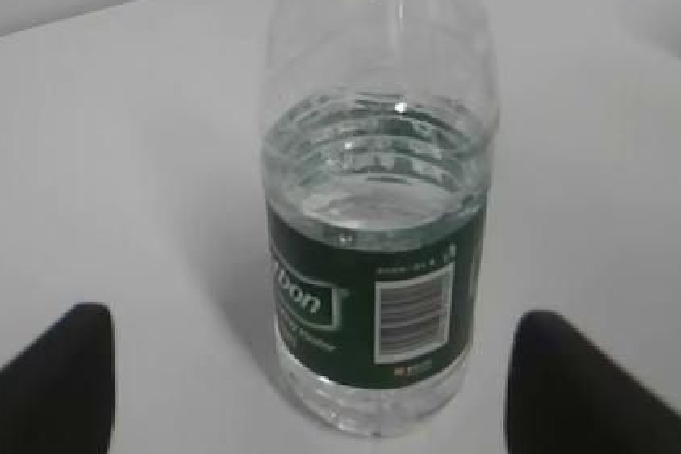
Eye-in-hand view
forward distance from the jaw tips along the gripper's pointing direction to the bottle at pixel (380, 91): 7.5 centimeters
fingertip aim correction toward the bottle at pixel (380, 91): right 1.4 centimeters, up 1.9 centimeters
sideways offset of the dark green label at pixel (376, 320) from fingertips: right 1.5 centimeters
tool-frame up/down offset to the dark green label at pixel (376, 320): down 3.9 centimeters
